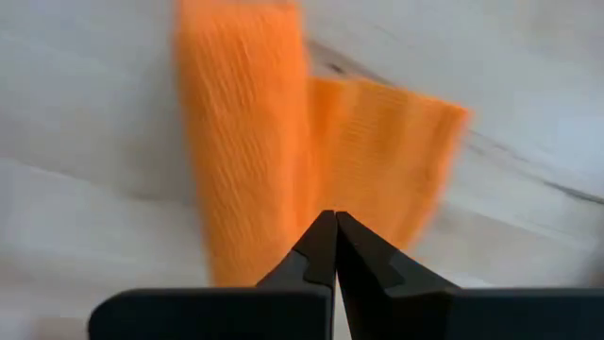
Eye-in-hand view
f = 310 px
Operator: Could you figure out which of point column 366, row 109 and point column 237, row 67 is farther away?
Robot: Point column 366, row 109.
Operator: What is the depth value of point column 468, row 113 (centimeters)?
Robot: Roughly 16.1 cm.
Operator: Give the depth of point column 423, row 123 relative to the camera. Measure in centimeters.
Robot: Roughly 15.2 cm.
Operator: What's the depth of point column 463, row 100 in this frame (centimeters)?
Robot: Roughly 15.7 cm.
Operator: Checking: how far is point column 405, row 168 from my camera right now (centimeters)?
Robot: Roughly 15.9 cm.
